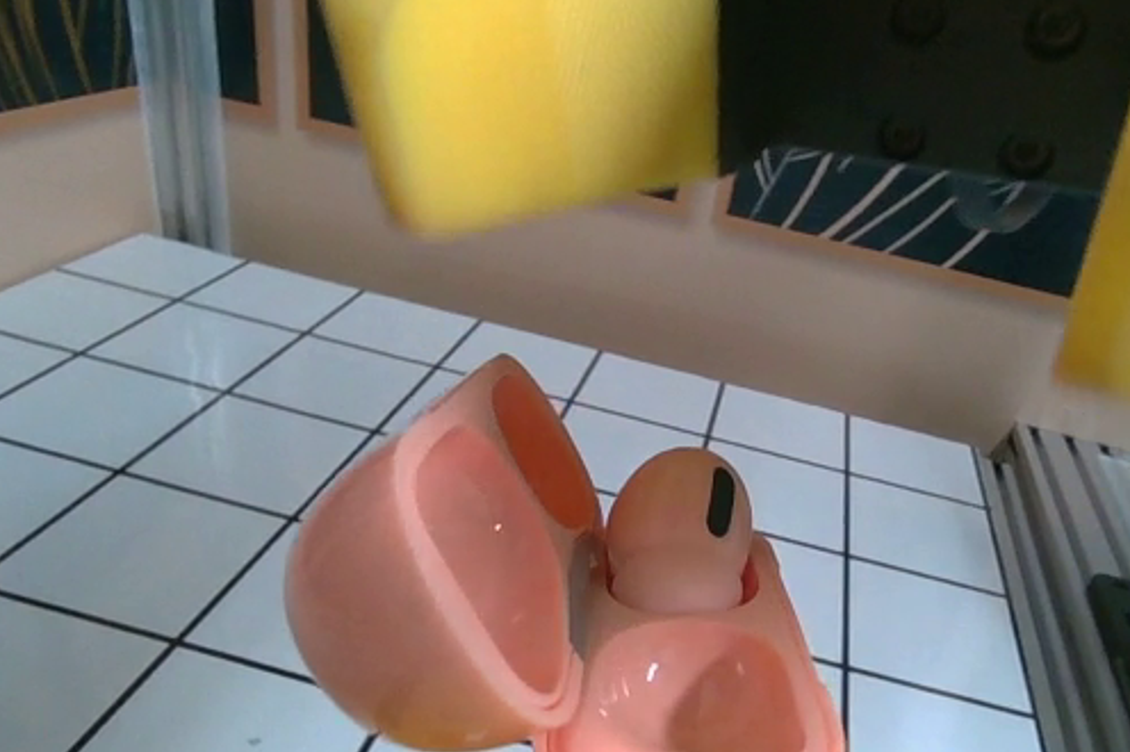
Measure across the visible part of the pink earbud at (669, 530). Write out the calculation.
Actual size ≈ 1.4 cm
Edge pixels: (607, 530), (750, 530)
Apparent size = 750 − 607 = 143 px
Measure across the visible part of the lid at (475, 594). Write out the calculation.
Actual size ≈ 2.2 cm
Edge pixels: (368, 459), (571, 714)
Apparent size = √((571 − 368)² + (714 − 459)²) = 326 px
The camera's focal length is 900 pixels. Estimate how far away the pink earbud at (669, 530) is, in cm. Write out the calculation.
Distance = focal length × actual size / apparent size = 900 × 1.4 / 143 = 8.8 cm
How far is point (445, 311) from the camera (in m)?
0.723
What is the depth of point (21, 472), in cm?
46.7
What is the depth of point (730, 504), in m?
0.089
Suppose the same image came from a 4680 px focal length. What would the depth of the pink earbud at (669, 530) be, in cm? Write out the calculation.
Distance = focal length × actual size / apparent size = 4680 × 1.4 / 143 = 45.8 cm
